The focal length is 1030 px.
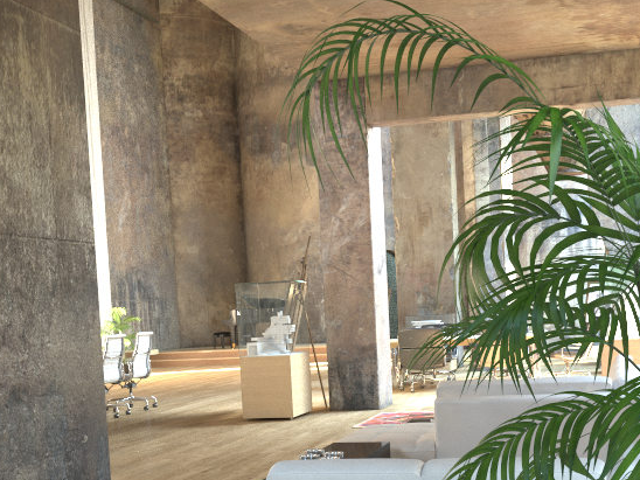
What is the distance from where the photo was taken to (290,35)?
404 inches

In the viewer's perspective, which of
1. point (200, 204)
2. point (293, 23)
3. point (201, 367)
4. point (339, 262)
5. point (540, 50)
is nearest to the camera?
point (293, 23)

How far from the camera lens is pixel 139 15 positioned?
26.8 m

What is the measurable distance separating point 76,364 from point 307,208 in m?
21.0

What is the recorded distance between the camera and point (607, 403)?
1.79 meters

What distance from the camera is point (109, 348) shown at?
12.6 metres

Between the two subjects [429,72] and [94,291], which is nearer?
[94,291]

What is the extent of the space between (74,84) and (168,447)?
466 centimetres

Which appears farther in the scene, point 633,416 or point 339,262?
point 339,262

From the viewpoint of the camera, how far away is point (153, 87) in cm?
2721

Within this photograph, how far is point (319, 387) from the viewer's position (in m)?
15.8

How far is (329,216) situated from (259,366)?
2.01 m

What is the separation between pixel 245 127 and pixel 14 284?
2315 centimetres

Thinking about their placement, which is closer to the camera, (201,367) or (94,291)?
(94,291)

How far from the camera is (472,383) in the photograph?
6.42m

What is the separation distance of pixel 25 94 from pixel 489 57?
12.0 ft

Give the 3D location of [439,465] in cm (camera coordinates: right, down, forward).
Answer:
(38, 71, 320)

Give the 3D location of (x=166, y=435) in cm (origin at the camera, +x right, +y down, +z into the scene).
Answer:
(-158, 200, 1047)

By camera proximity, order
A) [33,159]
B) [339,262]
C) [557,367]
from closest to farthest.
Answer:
[33,159] → [339,262] → [557,367]

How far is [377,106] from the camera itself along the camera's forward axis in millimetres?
12091

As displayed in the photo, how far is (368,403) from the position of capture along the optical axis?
11.9m

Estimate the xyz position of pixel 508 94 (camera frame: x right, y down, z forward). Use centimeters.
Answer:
(210, -161, 1167)

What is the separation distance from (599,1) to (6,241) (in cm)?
646
